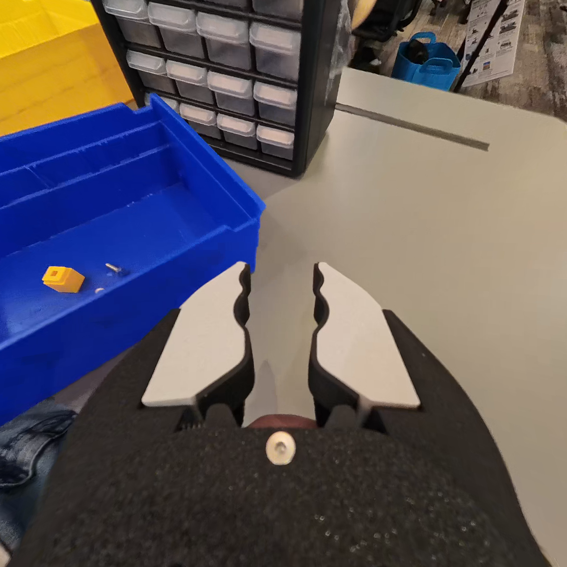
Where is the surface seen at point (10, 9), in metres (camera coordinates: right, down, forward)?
(-0.450, -0.452, 0.392)

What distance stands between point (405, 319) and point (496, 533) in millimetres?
237

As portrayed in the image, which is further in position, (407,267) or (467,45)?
(467,45)

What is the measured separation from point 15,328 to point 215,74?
0.348 metres

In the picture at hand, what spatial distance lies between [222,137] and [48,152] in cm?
20.5

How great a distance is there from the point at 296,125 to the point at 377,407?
0.315 meters

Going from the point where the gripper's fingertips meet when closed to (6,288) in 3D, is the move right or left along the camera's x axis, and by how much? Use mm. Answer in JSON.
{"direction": "left", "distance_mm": 296}

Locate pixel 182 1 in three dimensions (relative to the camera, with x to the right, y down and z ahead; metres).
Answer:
(-0.102, -0.284, 0.239)

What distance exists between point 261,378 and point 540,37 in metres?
4.423

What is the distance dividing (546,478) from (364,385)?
0.266 m

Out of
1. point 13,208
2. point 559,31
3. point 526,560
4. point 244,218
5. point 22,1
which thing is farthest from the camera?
point 559,31

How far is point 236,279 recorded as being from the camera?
110 mm

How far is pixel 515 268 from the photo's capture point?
0.955ft

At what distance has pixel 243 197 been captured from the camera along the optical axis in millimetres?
204

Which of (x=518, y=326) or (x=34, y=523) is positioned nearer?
(x=34, y=523)

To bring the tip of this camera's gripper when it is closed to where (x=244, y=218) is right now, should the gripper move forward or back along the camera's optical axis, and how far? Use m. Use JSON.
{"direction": "forward", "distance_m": 0.081}

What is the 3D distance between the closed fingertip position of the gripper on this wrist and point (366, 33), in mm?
1921

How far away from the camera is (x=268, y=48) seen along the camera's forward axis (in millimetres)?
234

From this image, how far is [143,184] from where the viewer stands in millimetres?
313

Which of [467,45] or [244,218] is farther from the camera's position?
[467,45]

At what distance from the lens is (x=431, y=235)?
312 mm

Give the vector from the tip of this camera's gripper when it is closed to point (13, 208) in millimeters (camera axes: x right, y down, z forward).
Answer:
(-279, -68, 103)

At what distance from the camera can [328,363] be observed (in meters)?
0.072

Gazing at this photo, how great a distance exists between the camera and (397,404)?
0.061 meters

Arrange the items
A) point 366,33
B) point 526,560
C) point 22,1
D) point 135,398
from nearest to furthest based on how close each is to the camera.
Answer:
point 526,560
point 135,398
point 22,1
point 366,33

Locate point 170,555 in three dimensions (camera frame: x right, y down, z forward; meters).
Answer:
(-0.017, 0.042, 0.037)

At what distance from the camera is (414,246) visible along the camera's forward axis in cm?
30.3
